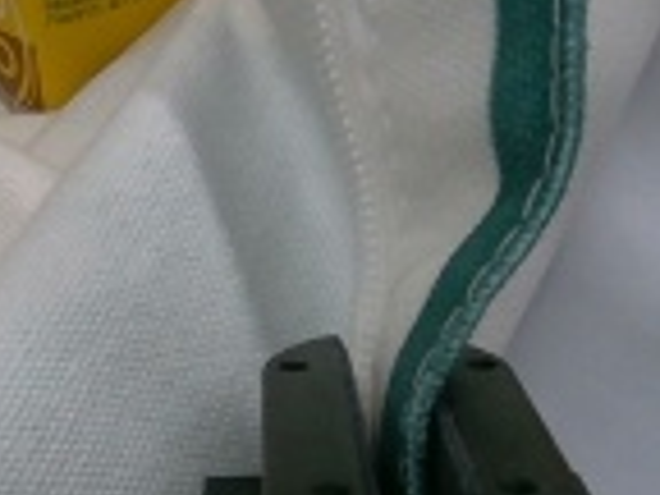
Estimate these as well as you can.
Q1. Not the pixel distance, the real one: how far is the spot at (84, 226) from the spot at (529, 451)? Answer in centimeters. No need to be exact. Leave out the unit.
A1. 4

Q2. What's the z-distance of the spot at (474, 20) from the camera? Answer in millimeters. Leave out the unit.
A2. 83

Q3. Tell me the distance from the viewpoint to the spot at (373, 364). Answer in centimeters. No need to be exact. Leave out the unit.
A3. 9

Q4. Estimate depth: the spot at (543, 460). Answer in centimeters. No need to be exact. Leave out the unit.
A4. 7

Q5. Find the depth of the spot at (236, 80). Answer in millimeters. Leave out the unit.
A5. 104

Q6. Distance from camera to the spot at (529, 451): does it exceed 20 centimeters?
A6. No.

